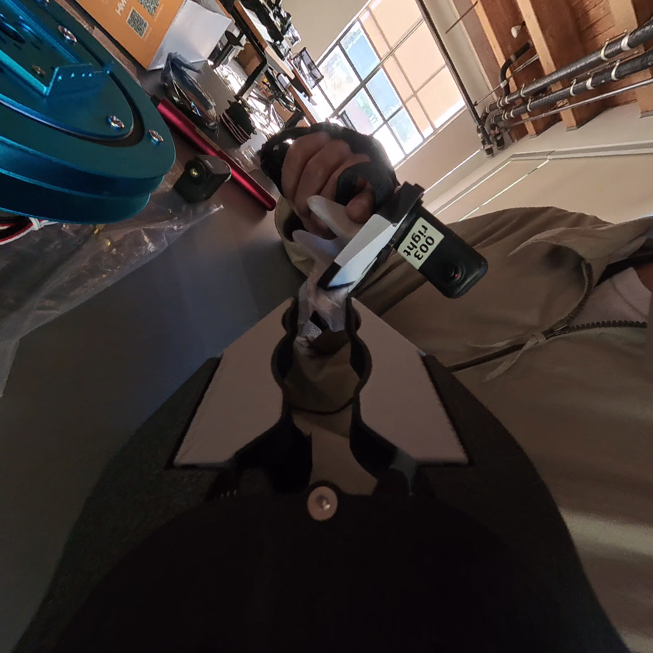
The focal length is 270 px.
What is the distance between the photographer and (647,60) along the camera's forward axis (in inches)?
83.41

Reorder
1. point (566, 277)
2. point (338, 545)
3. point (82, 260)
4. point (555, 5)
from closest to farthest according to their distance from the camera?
point (338, 545) → point (82, 260) → point (566, 277) → point (555, 5)

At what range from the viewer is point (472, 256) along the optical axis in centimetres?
23.5

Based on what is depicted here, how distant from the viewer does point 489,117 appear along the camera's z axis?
483.3 centimetres

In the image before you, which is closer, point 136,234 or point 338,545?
point 338,545

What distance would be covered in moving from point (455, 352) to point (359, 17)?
6.86 meters

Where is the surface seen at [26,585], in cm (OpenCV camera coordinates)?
(-9.8, 8.4, 8.9)

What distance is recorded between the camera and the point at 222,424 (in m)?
0.07

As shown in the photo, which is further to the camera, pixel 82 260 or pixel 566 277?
pixel 566 277

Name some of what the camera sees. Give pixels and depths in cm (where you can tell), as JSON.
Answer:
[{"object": "small crumpled clear plastic bag", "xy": [319, 311]}, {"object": "grey table", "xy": [141, 346], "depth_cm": 15.7}, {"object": "clear plastic sheet", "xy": [88, 254]}, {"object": "red cylinder", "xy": [248, 182], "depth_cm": 36.5}, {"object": "small black cube", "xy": [201, 178], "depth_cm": 24.4}, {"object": "teal round metal assembly", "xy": [70, 123], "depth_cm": 10.1}]

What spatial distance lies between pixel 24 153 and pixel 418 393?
0.14 m

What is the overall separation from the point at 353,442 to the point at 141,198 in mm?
154

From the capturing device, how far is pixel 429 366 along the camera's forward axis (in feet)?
0.29

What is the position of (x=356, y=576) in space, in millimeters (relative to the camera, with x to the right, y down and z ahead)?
(5, 39, 43)

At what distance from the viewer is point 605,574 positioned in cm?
16.8

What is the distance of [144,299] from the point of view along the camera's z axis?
0.568ft

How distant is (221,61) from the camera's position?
1.83m

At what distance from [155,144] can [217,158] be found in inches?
5.94
